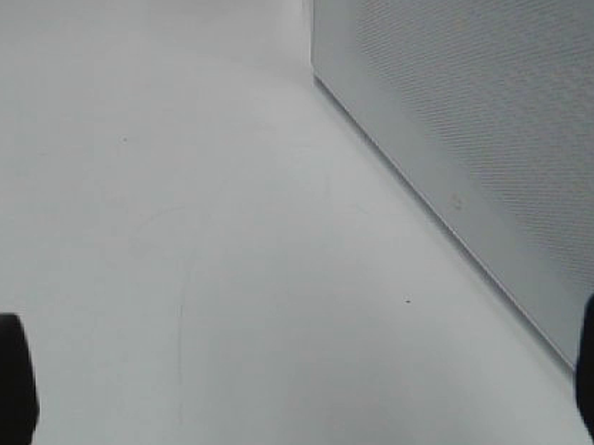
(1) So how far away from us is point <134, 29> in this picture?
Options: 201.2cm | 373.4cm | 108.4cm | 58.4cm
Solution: 58.4cm
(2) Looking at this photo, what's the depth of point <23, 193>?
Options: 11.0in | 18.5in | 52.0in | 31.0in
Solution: 18.5in
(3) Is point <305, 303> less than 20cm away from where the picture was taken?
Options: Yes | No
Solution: No
